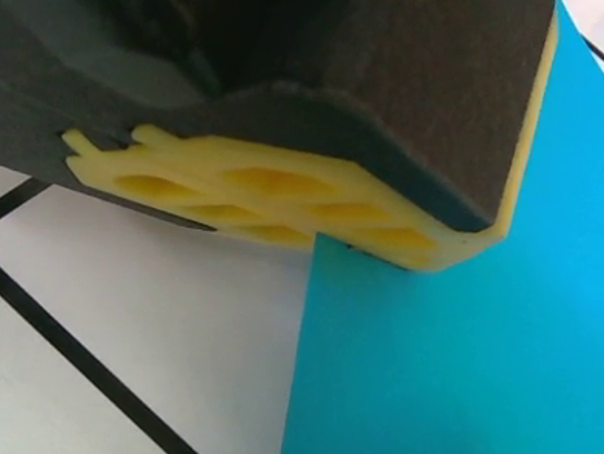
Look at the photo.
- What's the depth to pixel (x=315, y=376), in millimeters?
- 98 millimeters
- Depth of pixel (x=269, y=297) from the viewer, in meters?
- 0.131 meters
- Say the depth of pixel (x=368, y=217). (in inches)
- 2.6 inches
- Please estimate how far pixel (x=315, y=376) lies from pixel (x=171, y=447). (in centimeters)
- 3.2 centimeters
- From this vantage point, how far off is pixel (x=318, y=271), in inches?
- 3.7 inches
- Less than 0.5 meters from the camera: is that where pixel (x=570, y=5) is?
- Yes
